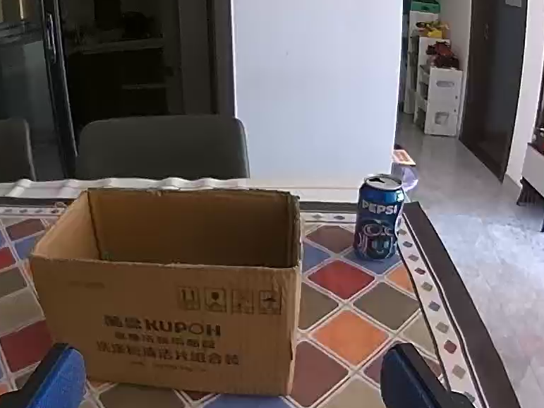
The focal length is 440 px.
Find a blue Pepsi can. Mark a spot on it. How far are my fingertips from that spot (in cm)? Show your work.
Where the fingertips would meet: at (236, 345), depth ≈ 12.9 cm
Blue Pepsi can: at (380, 217), depth ≈ 54.2 cm
Ahead = object depth - fingertip depth = 54.2 - 12.9 = 41.3 cm
Right of the fingertips ≈ 19.0 cm
Down from the fingertips ≈ -4.6 cm
Distance = √(ahead² + right² + down²) = √(41.3² + 19.0² + (-4.6)²) = 45.7 cm
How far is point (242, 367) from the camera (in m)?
0.36
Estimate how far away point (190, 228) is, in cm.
46.5
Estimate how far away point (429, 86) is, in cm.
316.3
